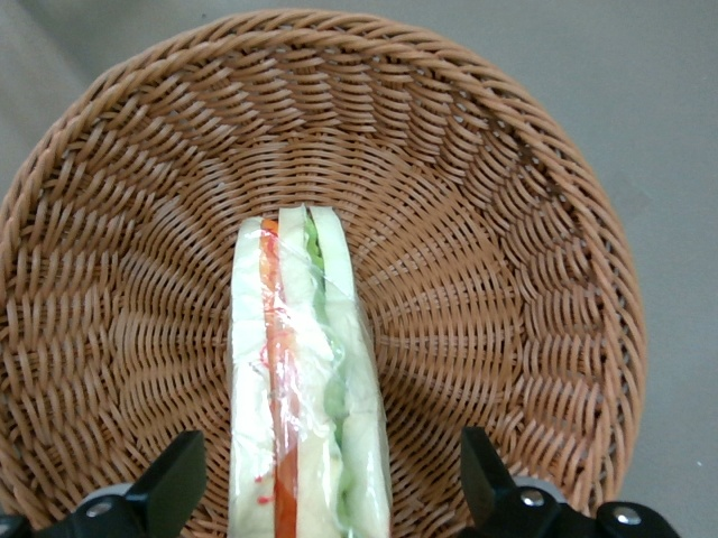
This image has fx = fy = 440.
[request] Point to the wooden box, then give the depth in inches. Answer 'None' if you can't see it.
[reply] None
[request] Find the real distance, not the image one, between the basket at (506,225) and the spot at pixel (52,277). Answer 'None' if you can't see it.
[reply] 9 inches
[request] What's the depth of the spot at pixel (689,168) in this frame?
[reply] 9 inches
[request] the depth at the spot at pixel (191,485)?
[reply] 5 inches
